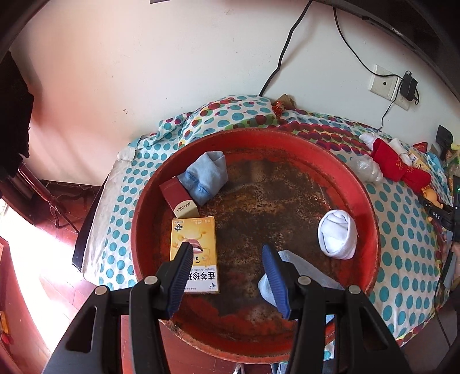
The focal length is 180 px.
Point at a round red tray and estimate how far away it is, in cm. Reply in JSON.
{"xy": [283, 183], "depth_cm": 26.1}
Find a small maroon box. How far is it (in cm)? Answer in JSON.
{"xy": [176, 195], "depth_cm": 22.0}
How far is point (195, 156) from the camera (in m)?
0.272
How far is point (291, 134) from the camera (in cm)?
27.1
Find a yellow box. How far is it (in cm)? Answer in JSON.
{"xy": [198, 231], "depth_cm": 19.1}
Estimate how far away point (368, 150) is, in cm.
30.9
